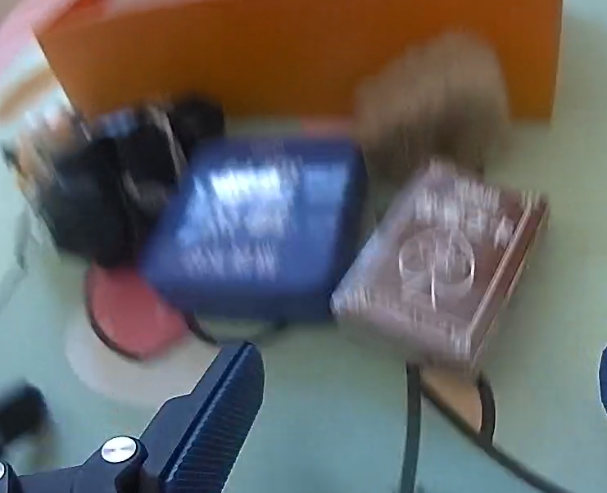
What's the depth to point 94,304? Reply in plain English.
The estimated depth of point 94,304 from the camera is 19.0 centimetres.
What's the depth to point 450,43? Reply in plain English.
The estimated depth of point 450,43 from the camera is 16.9 centimetres.
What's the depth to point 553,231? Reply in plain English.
The estimated depth of point 553,231 from the camera is 15.4 centimetres.
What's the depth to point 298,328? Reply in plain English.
The estimated depth of point 298,328 from the camera is 16.0 centimetres.
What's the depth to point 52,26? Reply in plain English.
The estimated depth of point 52,26 from the camera is 22.8 centimetres.
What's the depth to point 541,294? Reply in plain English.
The estimated depth of point 541,294 from the camera is 14.2 centimetres.
